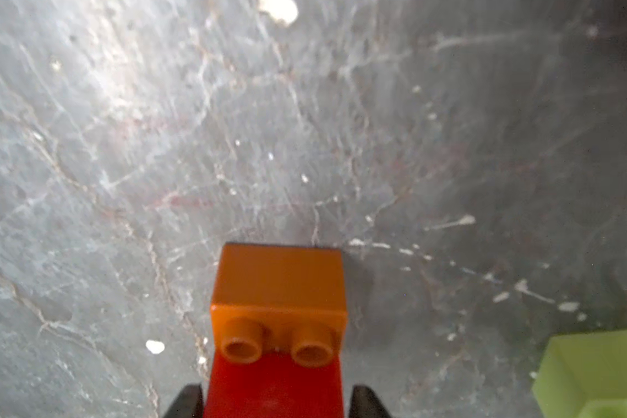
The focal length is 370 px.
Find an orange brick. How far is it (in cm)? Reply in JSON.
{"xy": [277, 306], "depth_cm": 8.4}
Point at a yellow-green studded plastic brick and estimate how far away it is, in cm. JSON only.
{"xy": [626, 393], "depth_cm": 10.1}
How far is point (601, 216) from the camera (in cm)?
8.8
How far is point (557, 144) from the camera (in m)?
0.078
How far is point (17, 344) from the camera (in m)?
0.133
